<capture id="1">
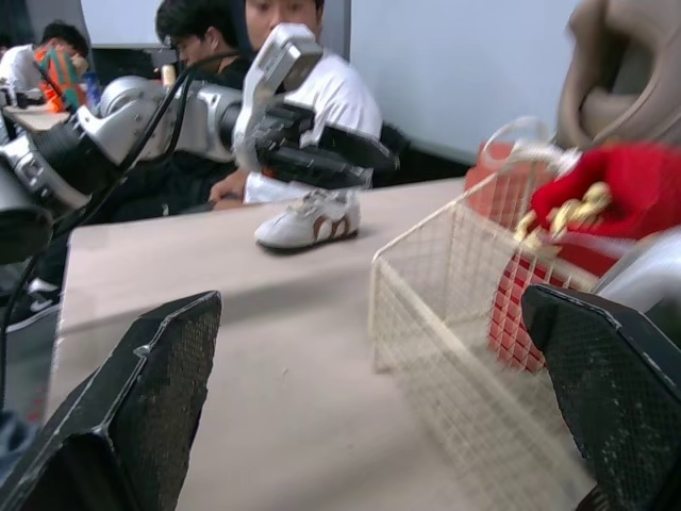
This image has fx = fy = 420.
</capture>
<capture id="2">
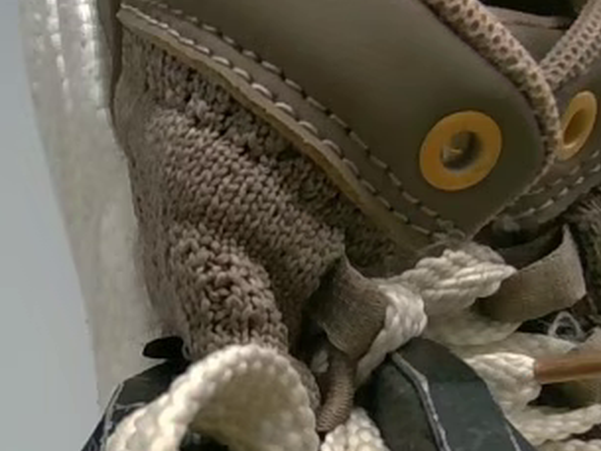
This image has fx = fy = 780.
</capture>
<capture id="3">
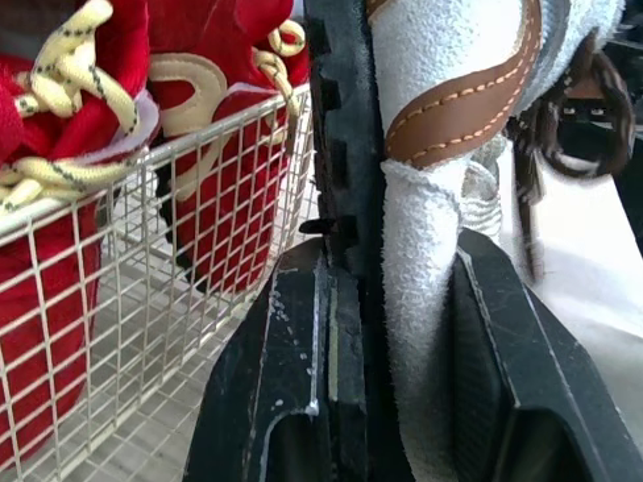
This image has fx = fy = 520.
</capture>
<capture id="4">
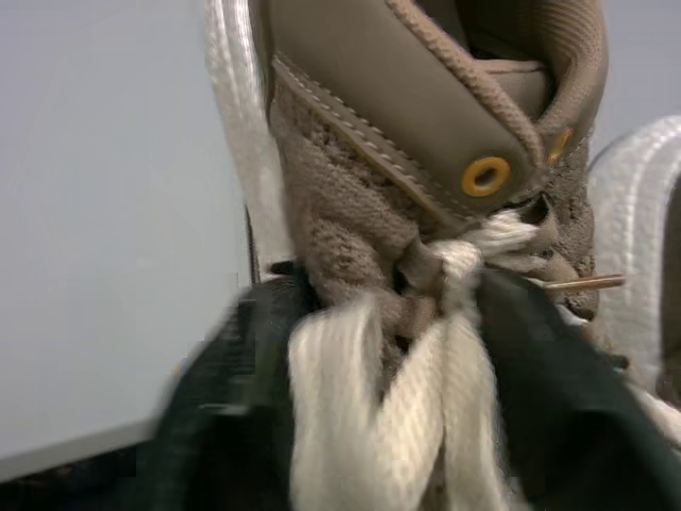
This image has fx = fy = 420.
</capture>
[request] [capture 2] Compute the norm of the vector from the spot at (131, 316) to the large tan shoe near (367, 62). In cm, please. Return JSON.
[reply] {"value_cm": 4.5}
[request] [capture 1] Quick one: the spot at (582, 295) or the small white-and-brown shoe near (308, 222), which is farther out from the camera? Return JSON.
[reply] {"value": "small white-and-brown shoe near (308, 222)"}
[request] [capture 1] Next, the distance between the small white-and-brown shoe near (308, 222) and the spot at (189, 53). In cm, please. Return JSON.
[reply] {"value_cm": 68.8}
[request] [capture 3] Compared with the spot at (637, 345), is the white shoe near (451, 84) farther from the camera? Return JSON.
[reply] {"value": false}
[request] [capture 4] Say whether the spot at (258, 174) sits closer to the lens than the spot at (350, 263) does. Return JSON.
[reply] {"value": false}
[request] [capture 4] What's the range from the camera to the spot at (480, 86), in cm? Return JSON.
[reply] {"value_cm": 6.6}
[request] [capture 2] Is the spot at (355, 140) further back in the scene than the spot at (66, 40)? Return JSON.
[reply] {"value": false}
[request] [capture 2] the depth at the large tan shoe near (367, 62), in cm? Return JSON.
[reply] {"value_cm": 7.8}
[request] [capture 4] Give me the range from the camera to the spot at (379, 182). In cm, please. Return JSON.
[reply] {"value_cm": 7.5}
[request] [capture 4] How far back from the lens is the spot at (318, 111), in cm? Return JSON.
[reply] {"value_cm": 7.3}
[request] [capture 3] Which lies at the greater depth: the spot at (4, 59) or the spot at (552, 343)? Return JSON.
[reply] {"value": "spot at (4, 59)"}
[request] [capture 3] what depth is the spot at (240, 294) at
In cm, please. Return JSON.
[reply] {"value_cm": 30.1}
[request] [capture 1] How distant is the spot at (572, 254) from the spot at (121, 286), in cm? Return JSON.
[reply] {"value_cm": 46.0}
